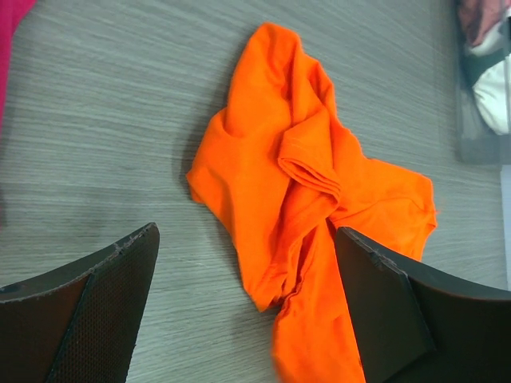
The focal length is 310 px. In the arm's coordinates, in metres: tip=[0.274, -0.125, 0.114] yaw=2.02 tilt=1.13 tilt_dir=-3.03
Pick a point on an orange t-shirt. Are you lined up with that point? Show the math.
Orange t-shirt: at (295, 183)
Spot straight below the gripper: (170, 233)
Gap right in the image: about 0.093 m
Gap up in the image: about 0.041 m
Image right, in the arm's axes = (cos(yaw), sin(yaw)) = (cos(2.02), sin(2.02)) = (-0.434, 0.901)
Image up, in the arm's axes = (-sin(yaw), cos(yaw)) = (-0.901, -0.434)
Move = gap right * image right + gap up * image up = 0.093 * (-0.434, 0.901) + 0.041 * (-0.901, -0.434) = (-0.077, 0.066) m
Goal = tip + move = (0.274, -0.125) + (-0.077, 0.066) = (0.197, -0.059) m
Distance to move = sqrt((-0.077)^2 + 0.066^2) = 0.101 m
Lined up (within 0.02 m)? 0.101 >= 0.02, so no
